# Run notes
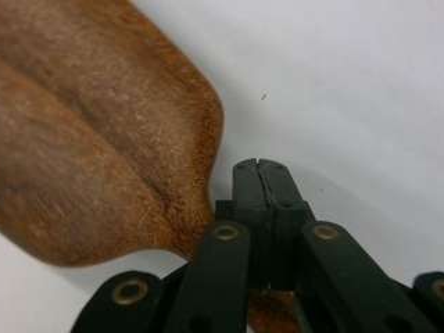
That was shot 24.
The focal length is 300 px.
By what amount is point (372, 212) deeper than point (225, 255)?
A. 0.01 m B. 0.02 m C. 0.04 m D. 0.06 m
D

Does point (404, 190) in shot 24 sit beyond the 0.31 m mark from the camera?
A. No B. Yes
A

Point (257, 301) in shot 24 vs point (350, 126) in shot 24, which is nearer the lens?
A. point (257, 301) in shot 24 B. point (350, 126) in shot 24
A

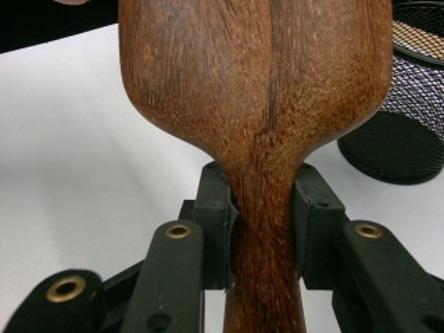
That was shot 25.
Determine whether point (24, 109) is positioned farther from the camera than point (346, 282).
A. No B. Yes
B

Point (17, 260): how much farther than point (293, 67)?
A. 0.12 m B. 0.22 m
A

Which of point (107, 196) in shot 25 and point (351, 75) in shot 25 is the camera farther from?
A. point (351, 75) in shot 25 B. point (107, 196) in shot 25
B

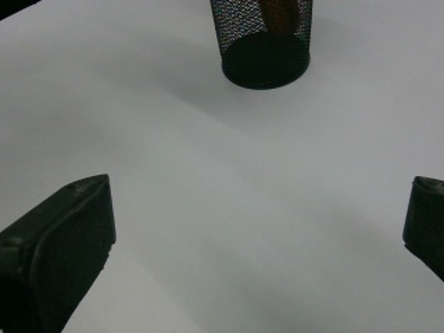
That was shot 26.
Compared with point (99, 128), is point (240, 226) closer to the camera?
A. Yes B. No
A

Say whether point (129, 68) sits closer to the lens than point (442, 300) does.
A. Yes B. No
B

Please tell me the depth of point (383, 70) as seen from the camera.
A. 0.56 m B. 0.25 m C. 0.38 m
B

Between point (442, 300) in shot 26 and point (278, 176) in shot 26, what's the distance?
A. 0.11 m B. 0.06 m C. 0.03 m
A

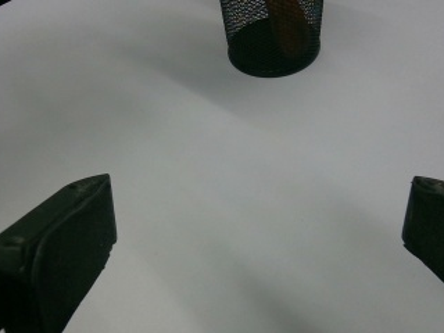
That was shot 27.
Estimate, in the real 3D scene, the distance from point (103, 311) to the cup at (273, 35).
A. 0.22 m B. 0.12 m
A

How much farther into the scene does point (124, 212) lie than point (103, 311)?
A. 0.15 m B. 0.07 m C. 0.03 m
C

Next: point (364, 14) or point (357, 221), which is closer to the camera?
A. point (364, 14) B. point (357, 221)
B

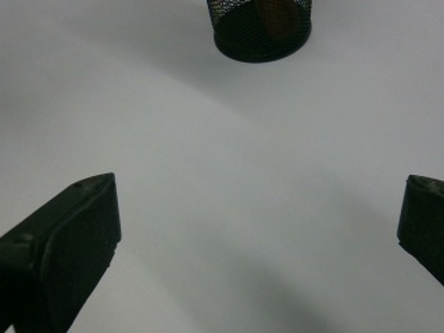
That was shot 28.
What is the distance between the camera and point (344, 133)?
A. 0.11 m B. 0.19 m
B

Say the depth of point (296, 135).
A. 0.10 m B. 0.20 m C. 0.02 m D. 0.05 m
B

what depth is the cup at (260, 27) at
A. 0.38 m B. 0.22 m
B

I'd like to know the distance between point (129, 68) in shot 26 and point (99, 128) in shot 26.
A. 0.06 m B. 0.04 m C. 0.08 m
C

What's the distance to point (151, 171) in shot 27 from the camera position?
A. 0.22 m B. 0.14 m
A

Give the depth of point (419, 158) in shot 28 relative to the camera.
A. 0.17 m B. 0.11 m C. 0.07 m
A

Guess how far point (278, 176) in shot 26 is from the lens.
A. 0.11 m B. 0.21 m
B

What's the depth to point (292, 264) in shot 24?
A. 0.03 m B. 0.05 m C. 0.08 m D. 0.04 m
C

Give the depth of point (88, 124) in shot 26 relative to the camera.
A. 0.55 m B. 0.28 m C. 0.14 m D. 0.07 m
B

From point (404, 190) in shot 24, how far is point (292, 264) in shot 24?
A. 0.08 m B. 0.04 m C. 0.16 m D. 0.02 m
A

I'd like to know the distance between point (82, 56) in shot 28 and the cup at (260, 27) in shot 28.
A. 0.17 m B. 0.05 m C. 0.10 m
A

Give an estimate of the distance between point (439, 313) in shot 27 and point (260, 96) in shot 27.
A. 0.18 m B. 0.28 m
A

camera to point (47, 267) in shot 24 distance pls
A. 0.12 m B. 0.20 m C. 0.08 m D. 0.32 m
A

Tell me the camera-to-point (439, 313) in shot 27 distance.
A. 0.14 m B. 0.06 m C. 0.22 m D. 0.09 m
A

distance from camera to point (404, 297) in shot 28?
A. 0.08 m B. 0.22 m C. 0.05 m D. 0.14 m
D

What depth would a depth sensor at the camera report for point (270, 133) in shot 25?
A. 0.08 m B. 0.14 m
A

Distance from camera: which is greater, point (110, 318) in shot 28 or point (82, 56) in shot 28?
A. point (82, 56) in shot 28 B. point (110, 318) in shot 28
A

